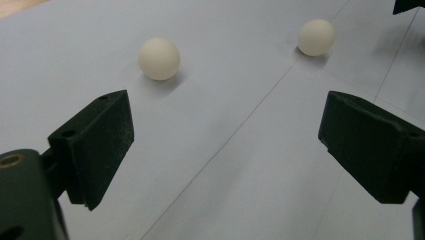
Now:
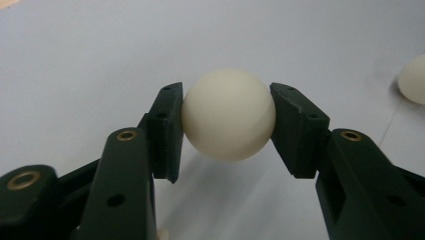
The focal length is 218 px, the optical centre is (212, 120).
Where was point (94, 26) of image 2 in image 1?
[95, 15]
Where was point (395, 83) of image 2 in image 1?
[300, 47]
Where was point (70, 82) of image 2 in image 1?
[79, 45]
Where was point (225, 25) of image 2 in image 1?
[184, 14]
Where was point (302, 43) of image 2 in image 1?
[237, 24]
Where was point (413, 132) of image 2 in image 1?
[306, 73]
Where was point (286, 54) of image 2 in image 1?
[225, 30]
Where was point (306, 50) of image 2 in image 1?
[240, 28]
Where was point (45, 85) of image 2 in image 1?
[63, 47]
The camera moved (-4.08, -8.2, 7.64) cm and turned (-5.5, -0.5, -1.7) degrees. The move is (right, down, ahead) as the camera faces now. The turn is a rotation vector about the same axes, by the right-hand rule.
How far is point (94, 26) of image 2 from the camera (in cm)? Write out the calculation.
Same point in image 1: (95, 15)
Lens distortion: small
Corrected for the turn = (95, 15) rotated by (5.5, 0.5, 1.7) degrees = (95, -15)
Disparity in y = -15 - 26 = -41 px
Pixels from centre = -15 - 120 = -135 px
Depth = (focal length * move down - pixels from centre * move ahead) / disparity = (218 * (-8.2) - (-135) * 7.64) / (-41) = (-1787.6 - (-1031.4)) / (-41) = -756.2 / (-41) = 18.4 cm
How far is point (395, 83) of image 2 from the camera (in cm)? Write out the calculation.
Same point in image 1: (300, 47)
Lens distortion: small
Corrected for the turn = (300, 47) rotated by (5.5, 0.5, 1.7) degrees = (308, 25)
Disparity in x = 308 - 395 = -87 px
Pixels from centre = 308 - 212 = 96 px
Depth = (focal length * move right - pixels from centre * move ahead) / disparity = (218 * (-4.08) - 96 * 7.64) / (-87) = (-889.44 - 733.44) / (-87) = -1622.88 / (-87) = 18.7 cm
